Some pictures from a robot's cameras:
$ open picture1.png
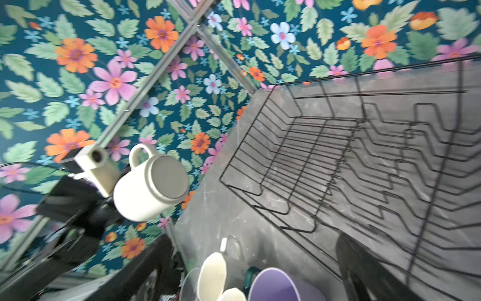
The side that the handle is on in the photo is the left.
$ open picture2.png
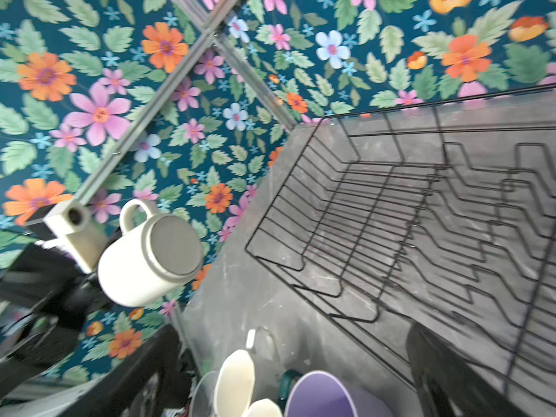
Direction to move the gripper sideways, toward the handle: left.
